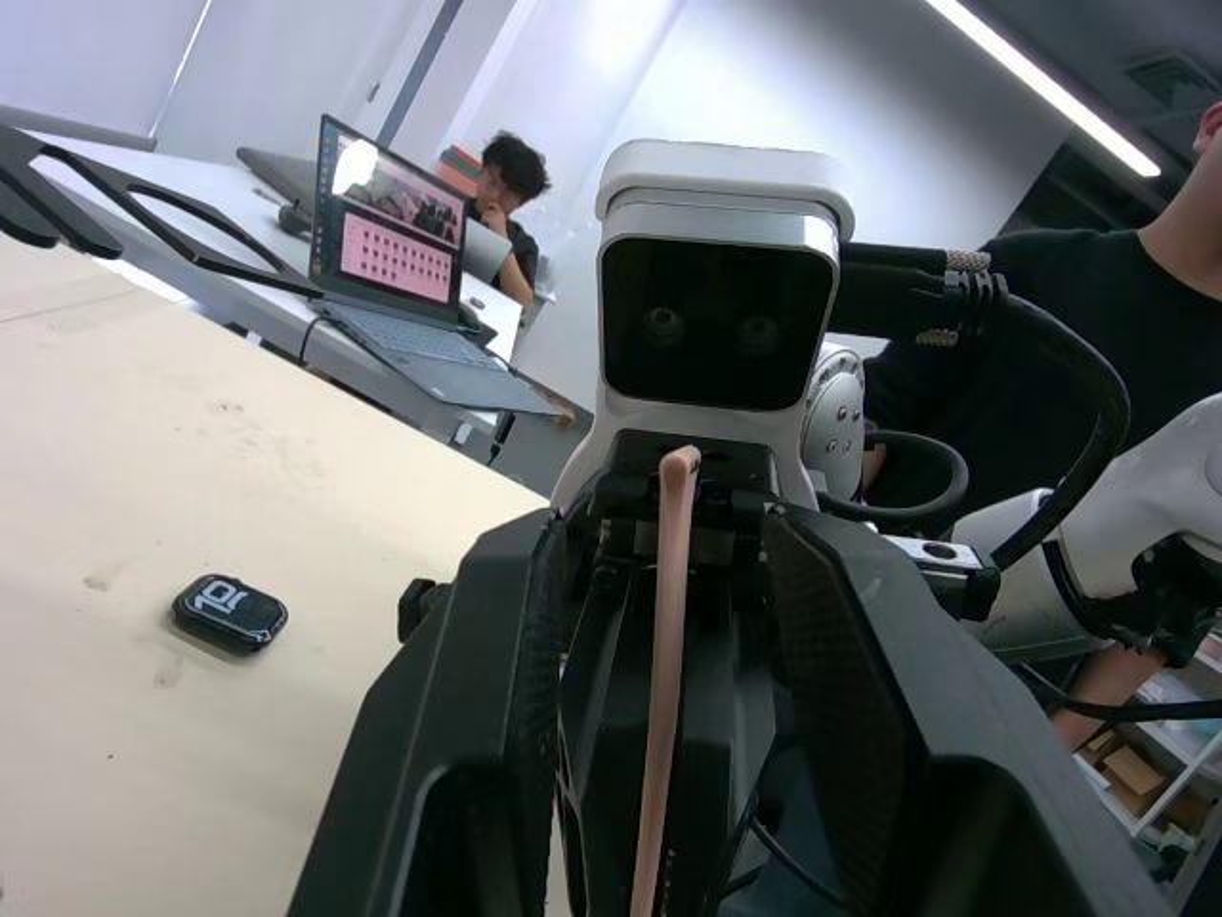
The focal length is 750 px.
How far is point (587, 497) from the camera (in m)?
0.157
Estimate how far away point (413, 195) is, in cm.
103.6
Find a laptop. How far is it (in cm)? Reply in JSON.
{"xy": [388, 237], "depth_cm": 100.1}
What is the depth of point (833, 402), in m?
0.261
